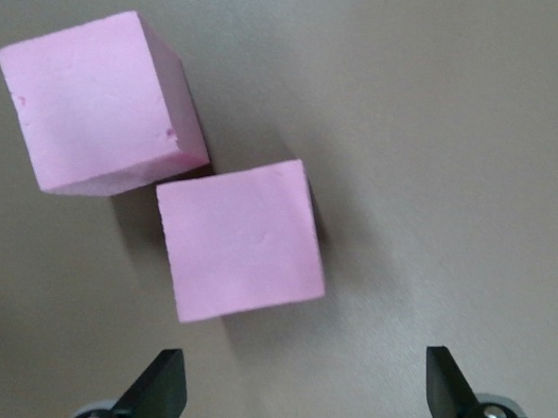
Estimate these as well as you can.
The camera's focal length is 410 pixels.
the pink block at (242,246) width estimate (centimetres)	6.2
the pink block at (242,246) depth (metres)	0.174
